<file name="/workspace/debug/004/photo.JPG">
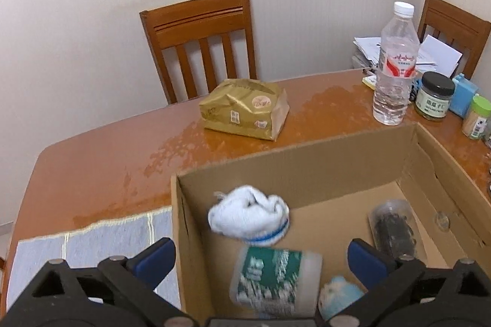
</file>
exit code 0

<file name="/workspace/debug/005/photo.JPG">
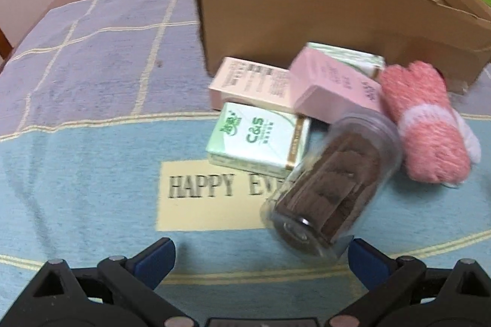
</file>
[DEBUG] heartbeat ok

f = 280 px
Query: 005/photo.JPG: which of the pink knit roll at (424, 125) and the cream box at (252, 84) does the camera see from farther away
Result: cream box
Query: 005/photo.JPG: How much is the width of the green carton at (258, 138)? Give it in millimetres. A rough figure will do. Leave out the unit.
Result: 62
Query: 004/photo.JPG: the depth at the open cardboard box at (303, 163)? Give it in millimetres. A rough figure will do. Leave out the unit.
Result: 293
